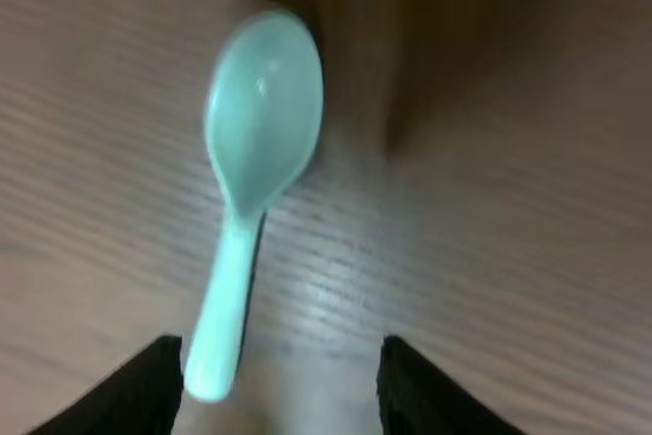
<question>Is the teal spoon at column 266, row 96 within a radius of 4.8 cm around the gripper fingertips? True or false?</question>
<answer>false</answer>
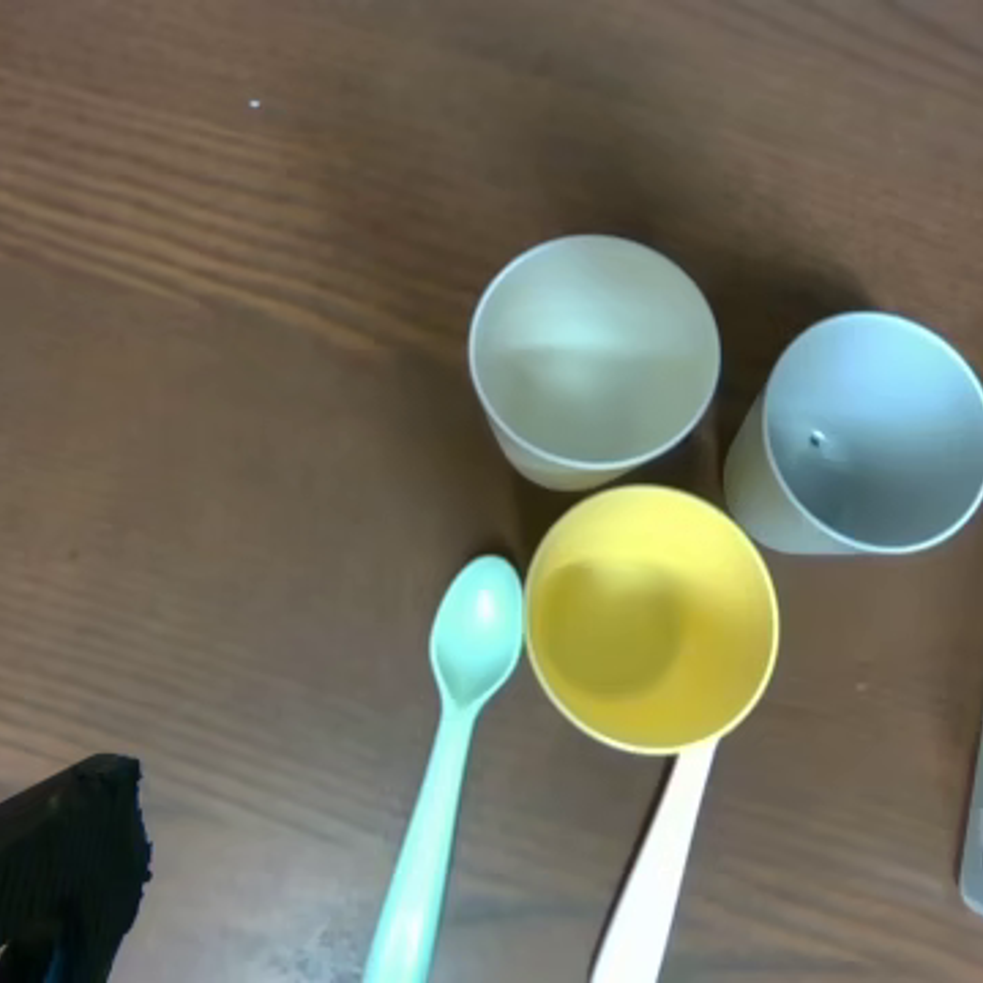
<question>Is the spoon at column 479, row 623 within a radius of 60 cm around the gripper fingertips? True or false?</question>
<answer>true</answer>
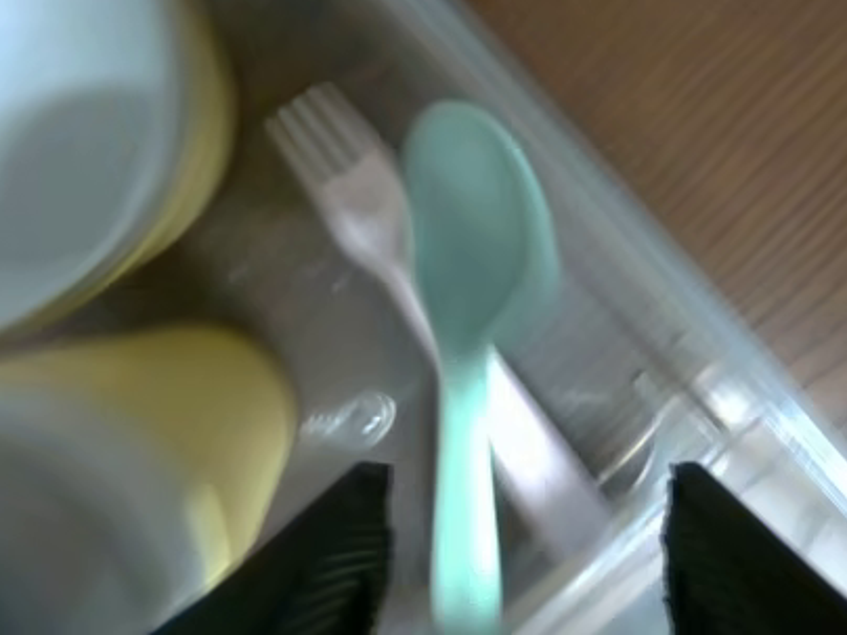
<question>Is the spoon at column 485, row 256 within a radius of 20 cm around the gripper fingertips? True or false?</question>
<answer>true</answer>
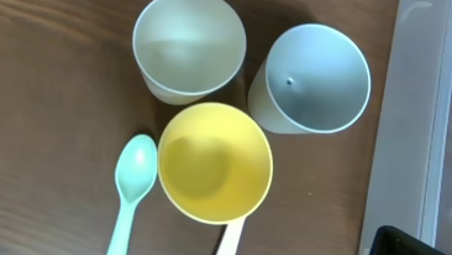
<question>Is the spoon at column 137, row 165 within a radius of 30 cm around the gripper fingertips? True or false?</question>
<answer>true</answer>
